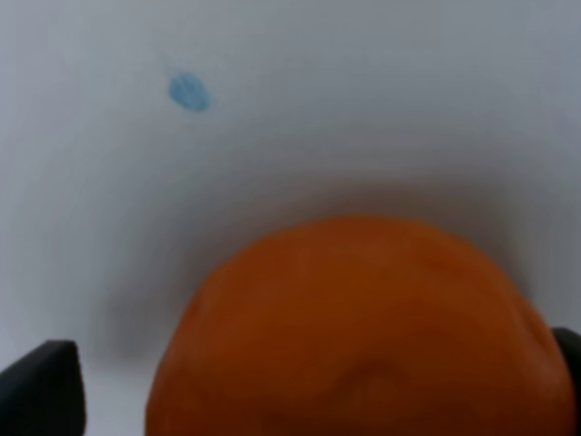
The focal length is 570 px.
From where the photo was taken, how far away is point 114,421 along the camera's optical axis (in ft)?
0.443

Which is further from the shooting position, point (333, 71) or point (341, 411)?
point (333, 71)

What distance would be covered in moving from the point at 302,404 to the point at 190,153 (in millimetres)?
55

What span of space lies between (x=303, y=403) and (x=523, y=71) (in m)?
0.072

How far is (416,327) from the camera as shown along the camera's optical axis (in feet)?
0.274

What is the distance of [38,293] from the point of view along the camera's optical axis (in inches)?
4.91

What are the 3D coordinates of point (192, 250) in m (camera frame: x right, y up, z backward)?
(-0.021, -0.007, -0.120)

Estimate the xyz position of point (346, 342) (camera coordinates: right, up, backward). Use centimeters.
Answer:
(0.8, -1.8, -8.2)

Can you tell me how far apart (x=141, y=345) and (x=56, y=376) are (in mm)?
27

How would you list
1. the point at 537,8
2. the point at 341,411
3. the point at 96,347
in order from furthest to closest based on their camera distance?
the point at 96,347 > the point at 537,8 > the point at 341,411

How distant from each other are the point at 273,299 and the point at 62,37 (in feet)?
0.204

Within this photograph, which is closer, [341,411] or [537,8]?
[341,411]

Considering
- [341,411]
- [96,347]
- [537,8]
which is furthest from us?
[96,347]

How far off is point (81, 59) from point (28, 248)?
0.138 feet

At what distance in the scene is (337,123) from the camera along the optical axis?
0.109 meters

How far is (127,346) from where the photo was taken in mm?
128

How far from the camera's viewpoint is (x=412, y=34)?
0.104 m

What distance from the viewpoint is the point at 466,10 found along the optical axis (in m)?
0.102

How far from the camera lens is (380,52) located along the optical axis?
0.343ft

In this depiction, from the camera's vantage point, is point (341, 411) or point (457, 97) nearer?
point (341, 411)

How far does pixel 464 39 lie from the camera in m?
0.104

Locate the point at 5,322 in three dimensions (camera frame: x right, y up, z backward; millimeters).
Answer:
(-64, -23, -127)

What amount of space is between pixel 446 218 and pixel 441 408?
48mm
